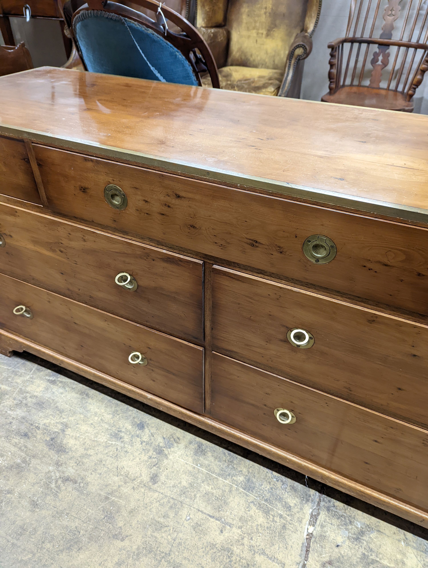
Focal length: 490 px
Of the armchair seat cushion and the blue upholstered chair back, which has the smaller depth?
=> the blue upholstered chair back
camera to the upholstered chair arm at (x=294, y=58) distance pls
In feet, please. A rough figure will do.
=> 9 feet
